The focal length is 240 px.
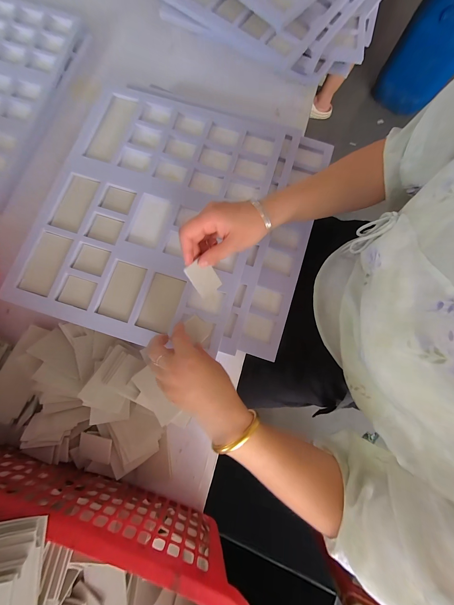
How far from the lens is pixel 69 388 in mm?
370

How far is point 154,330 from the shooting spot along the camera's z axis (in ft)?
1.207

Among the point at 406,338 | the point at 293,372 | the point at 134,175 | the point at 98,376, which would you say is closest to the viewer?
the point at 406,338

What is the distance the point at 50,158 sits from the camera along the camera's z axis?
0.483m

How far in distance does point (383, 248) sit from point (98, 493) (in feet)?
1.591

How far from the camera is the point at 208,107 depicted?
42.0 centimetres

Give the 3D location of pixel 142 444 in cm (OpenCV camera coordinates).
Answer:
(-13.1, 22.1, 38.0)

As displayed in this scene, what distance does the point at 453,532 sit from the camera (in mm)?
179

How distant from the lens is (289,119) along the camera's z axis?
0.496m

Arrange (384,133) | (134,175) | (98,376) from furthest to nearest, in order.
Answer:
1. (384,133)
2. (134,175)
3. (98,376)

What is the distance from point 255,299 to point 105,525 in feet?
1.133

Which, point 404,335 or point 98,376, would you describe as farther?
point 98,376

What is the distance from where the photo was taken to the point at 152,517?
330 mm

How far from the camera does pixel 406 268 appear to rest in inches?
8.79

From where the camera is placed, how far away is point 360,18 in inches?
19.41

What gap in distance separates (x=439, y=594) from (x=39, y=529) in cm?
33.2

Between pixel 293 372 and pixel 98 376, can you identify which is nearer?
pixel 98 376

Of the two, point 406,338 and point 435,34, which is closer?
point 406,338

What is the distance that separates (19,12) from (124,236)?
1.942 ft

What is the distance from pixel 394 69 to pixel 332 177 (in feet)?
4.814

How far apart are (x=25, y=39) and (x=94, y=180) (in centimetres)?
42.2

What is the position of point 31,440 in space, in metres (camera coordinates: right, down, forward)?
(-0.280, 0.196, 0.353)

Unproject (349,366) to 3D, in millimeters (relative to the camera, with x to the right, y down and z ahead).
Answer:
(182, 93, 348)
